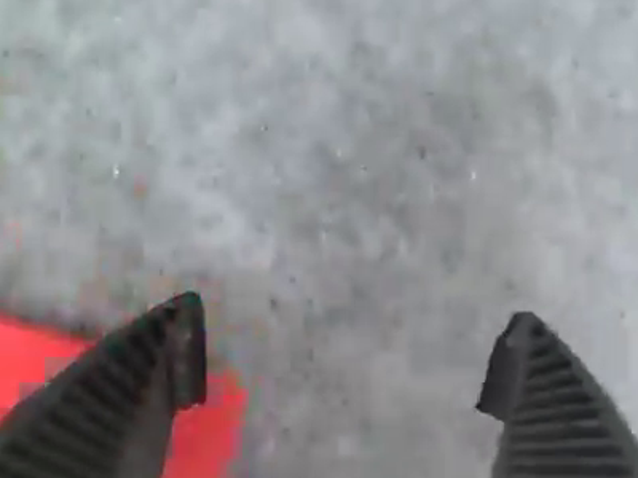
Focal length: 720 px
what depth is point (417, 201) at
=> ~14.5 cm
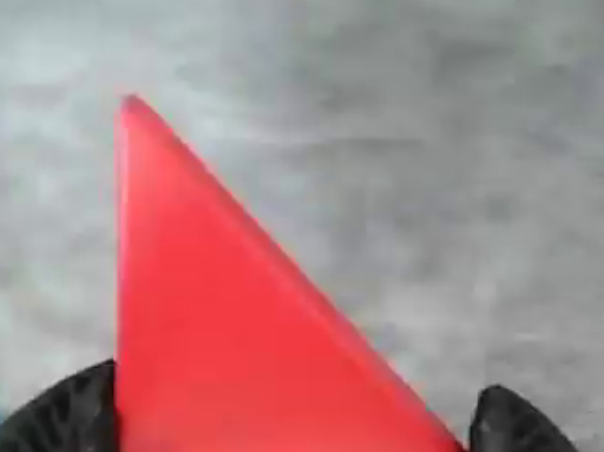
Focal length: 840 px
what depth is point (413, 10) at
=> ~16.3 cm
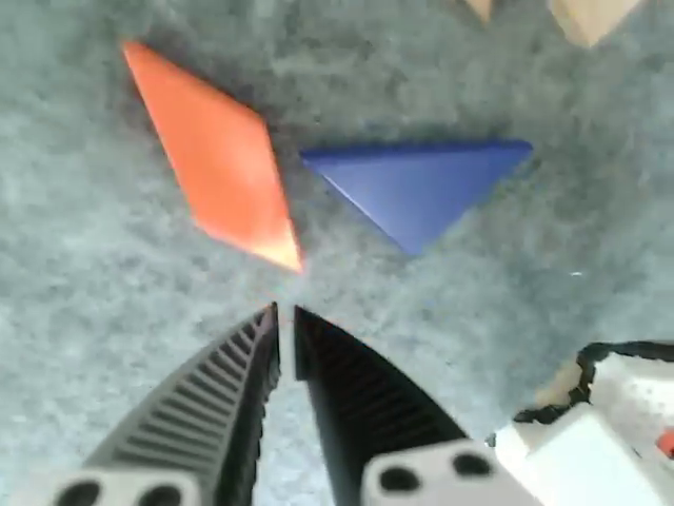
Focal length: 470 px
what depth is the orange parallelogram at (216, 170) at
=> ~12.3 cm
